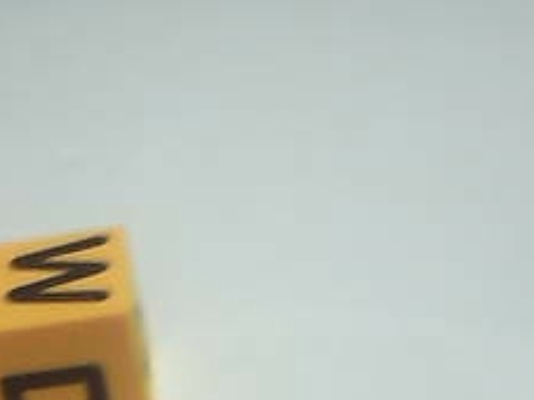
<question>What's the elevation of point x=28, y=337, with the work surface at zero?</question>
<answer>5 centimetres</answer>
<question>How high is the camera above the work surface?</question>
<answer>21 centimetres</answer>
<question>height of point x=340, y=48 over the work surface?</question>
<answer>0 centimetres</answer>
